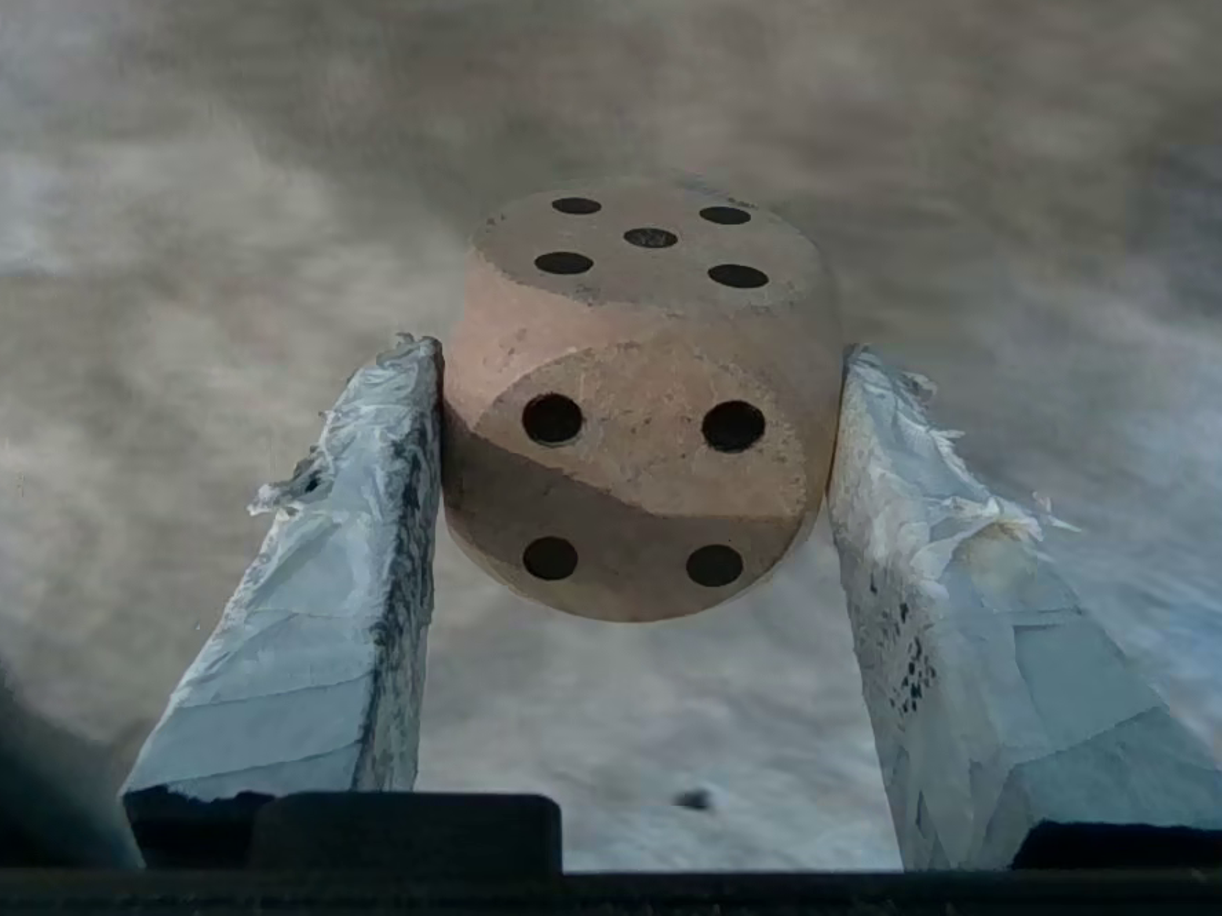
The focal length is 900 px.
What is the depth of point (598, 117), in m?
0.212
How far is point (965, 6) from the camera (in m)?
0.179
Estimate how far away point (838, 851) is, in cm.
31.8
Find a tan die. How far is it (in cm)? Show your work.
Position in the image: (642, 393)
Edges: (444, 389), (835, 415)
Apparent size = √((835 - 444)² + (415 - 389)²) = 392 px
True size ≈ 5.7 cm
Distance from the camera = focal length × true size / apparent size = 900 × 5.7 / 392 = 13.1 cm
